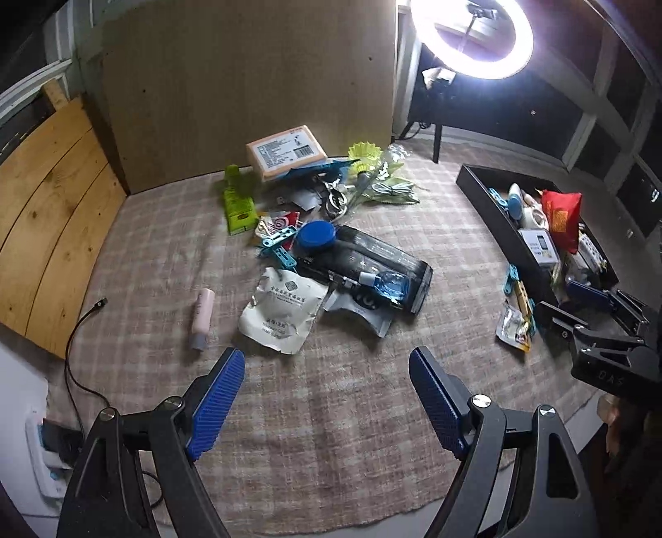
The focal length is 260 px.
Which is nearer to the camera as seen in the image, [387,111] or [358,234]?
[358,234]

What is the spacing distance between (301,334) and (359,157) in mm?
305

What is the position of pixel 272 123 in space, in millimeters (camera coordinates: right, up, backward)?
(-90, 254, -348)

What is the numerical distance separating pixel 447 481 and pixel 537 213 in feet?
1.447

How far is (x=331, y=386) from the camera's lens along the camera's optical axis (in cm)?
22.2

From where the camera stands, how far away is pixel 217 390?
8.2cm

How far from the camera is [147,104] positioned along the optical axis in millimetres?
247

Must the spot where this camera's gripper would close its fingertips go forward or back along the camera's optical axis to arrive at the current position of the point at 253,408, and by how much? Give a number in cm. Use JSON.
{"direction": "forward", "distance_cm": 7.2}

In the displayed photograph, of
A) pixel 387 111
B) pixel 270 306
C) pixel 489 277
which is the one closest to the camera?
pixel 270 306

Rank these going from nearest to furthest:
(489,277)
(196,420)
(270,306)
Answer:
(196,420) < (270,306) < (489,277)

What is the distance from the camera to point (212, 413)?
0.075 meters

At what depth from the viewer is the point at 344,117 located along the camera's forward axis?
1.247ft

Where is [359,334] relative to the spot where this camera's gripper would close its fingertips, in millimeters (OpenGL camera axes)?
(32, -20, -122)

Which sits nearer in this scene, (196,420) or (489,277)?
(196,420)

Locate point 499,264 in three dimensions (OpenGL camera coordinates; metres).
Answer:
(0.260, 0.025, -0.325)

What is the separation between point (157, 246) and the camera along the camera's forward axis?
0.305 meters

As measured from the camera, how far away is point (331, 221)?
0.331m

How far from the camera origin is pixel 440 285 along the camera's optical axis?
11.63 inches

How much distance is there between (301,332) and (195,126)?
0.362m

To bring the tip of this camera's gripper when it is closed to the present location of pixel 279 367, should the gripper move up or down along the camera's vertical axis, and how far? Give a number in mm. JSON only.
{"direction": "down", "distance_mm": 47}

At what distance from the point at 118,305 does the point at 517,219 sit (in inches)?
24.86

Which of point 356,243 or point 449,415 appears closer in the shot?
point 449,415

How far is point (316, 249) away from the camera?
0.280m

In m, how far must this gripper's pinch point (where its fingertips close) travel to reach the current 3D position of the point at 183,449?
0.090

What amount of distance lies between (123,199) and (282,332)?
44.8 centimetres

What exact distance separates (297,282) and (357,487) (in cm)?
21.0

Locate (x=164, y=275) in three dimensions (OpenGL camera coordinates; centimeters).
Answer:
(-21.4, 0.6, -28.3)
